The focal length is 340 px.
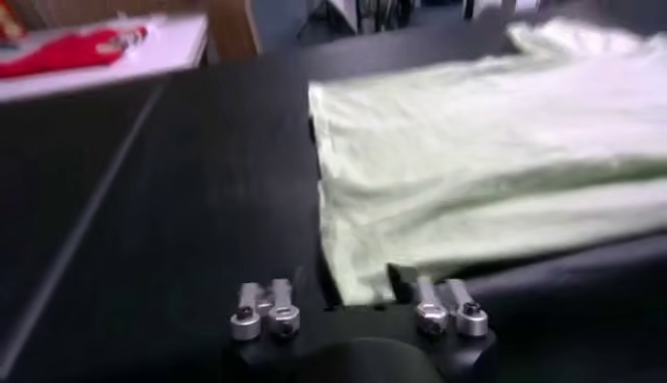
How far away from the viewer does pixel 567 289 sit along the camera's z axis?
23.3cm

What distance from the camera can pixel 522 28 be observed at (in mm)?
573

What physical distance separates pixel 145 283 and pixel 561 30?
27.47 inches

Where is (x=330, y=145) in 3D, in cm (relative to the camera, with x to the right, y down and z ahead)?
(-0.4, -5.4, 39.1)

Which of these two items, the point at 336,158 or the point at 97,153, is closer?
the point at 336,158

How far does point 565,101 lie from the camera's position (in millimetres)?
406

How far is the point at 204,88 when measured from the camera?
57.4cm

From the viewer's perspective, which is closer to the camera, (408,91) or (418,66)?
(408,91)

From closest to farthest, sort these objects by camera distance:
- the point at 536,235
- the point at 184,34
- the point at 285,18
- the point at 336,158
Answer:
the point at 536,235 < the point at 336,158 < the point at 184,34 < the point at 285,18

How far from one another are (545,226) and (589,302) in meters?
0.067

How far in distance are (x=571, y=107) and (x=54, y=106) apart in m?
0.793

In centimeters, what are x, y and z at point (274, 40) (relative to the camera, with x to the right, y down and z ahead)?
(-57.6, -147.7, 330.1)

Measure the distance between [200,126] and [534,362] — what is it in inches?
18.07

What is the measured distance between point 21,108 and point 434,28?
0.773 meters

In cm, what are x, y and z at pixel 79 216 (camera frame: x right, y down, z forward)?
(-27.2, 2.6, 36.2)

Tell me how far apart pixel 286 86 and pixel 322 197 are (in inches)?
11.12

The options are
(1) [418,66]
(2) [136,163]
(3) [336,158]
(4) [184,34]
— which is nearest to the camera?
(3) [336,158]

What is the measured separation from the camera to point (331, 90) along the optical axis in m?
0.500

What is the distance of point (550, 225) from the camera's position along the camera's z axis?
0.278 meters

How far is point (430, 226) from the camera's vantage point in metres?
0.287

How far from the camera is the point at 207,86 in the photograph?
1.901 ft

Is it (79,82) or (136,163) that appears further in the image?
(79,82)

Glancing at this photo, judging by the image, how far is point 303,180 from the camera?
367 millimetres
